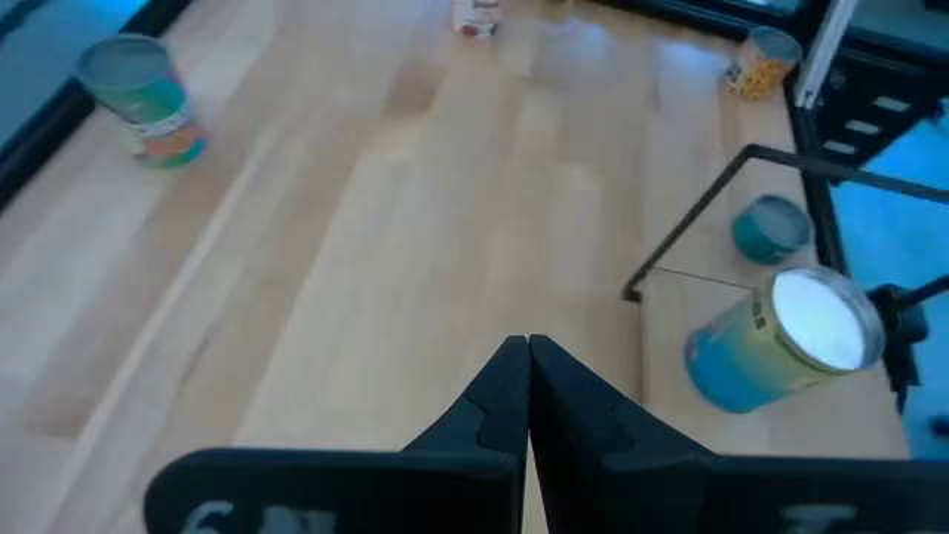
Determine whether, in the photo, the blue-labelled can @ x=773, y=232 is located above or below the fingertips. above
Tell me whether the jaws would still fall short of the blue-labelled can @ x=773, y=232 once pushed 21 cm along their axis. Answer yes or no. yes
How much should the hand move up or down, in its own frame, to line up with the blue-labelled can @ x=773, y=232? down by 6.4 cm
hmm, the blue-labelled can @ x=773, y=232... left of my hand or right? right
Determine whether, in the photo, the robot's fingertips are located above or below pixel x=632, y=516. above
